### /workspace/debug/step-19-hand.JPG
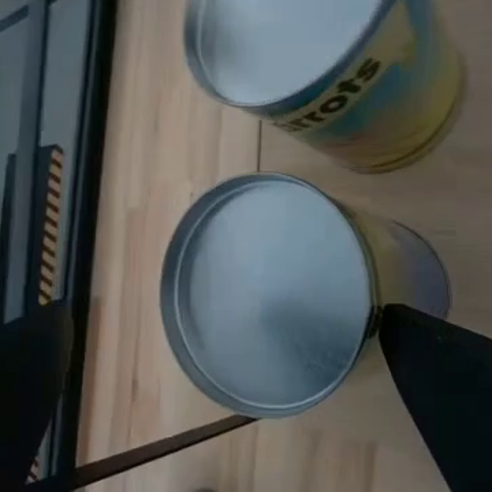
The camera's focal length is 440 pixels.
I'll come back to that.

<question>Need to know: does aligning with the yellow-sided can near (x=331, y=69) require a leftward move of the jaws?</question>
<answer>no</answer>
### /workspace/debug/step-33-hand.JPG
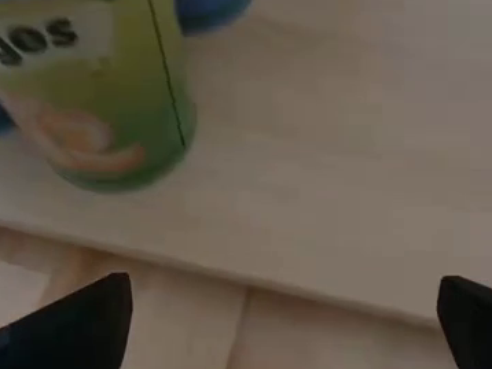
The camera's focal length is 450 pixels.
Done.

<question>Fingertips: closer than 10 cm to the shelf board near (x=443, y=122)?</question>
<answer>no</answer>
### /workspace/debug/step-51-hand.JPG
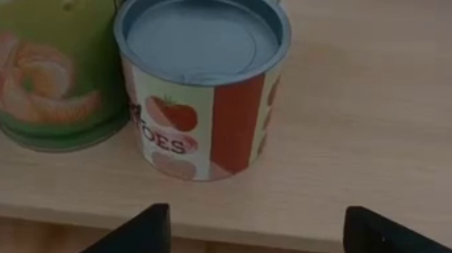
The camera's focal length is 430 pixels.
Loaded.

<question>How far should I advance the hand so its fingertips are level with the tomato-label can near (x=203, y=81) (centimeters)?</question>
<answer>about 4.9 cm</answer>
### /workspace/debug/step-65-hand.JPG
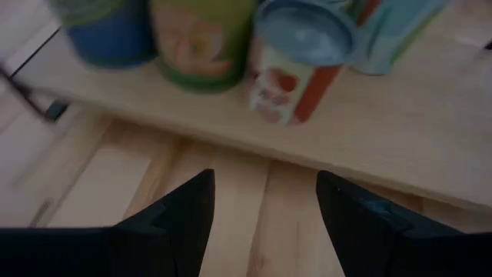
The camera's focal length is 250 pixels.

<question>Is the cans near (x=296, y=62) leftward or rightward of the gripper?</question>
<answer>right</answer>
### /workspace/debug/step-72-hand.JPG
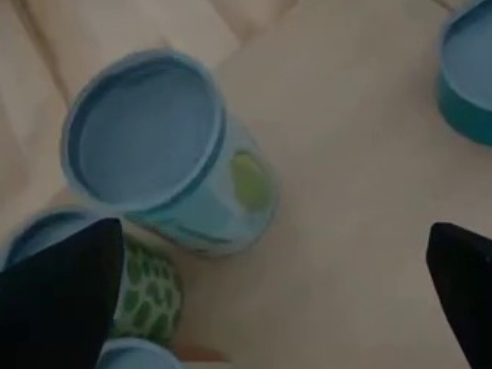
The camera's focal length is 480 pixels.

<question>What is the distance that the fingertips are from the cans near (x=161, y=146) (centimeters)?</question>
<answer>about 9.1 cm</answer>
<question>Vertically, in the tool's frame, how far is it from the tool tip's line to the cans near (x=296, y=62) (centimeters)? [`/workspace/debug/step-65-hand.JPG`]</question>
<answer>4.9 cm up</answer>
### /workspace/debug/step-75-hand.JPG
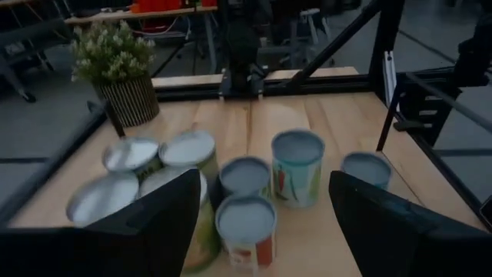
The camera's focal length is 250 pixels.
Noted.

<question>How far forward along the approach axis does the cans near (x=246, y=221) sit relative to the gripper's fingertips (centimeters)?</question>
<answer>about 12.7 cm</answer>
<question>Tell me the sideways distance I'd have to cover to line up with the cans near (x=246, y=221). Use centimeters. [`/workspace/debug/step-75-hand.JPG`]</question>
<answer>1.2 cm left</answer>
